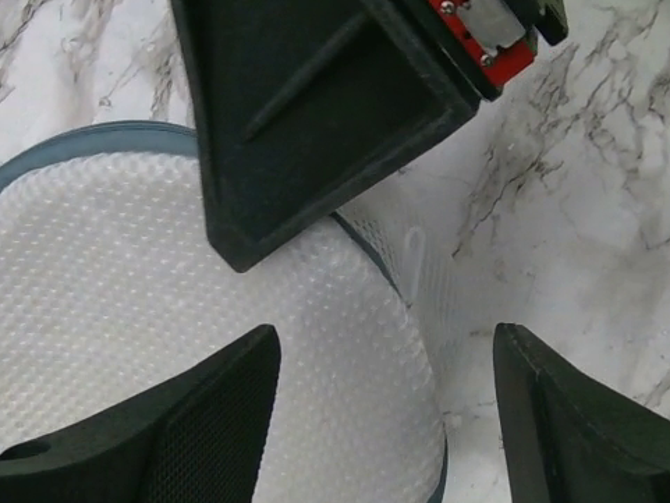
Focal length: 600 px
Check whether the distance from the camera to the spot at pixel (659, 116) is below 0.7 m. yes
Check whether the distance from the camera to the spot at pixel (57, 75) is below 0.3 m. no
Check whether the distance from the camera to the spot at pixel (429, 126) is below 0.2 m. yes
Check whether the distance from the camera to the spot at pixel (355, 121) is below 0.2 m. yes
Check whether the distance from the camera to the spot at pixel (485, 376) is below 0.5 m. yes
